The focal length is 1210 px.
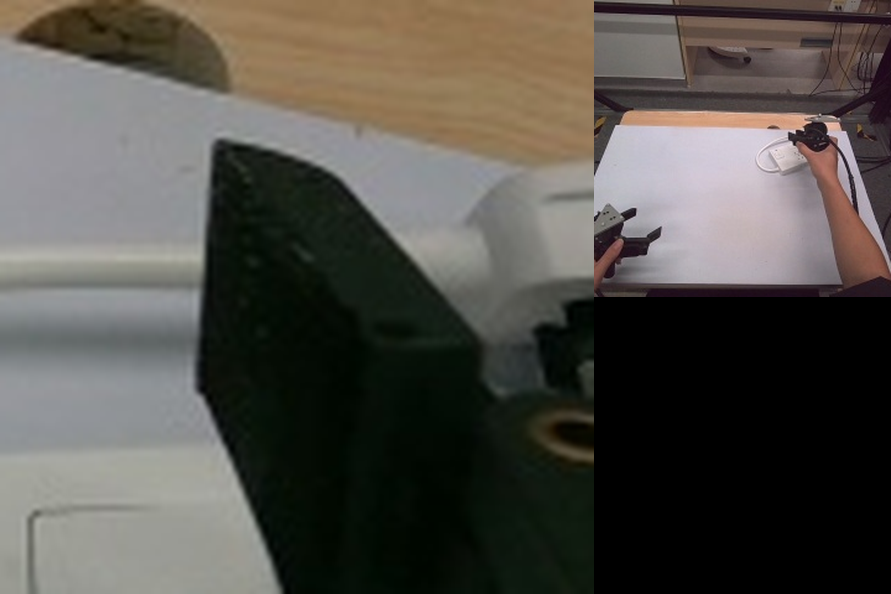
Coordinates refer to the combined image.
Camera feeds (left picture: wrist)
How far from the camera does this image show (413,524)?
0.08 metres

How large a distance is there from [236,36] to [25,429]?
0.382 ft

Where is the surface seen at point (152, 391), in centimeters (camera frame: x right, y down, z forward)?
(-2.3, 1.5, 19.3)

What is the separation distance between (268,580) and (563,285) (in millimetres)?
58

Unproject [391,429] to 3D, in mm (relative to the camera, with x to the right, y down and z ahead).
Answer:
(5, 8, 80)

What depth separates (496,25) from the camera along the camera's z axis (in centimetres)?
27.7

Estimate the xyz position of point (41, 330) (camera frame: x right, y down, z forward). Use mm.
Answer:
(-41, 6, 196)

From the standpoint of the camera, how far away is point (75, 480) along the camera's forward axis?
15.5cm

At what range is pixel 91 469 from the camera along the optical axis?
156 mm

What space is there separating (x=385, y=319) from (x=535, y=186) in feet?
0.34

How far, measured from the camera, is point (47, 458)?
0.512 ft

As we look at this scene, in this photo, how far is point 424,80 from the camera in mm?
265

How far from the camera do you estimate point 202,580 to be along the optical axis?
150 millimetres

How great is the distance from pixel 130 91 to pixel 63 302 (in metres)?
0.05

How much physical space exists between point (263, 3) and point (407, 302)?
0.20 meters

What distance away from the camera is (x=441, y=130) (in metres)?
0.26

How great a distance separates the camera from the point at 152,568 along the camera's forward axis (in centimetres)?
15.0
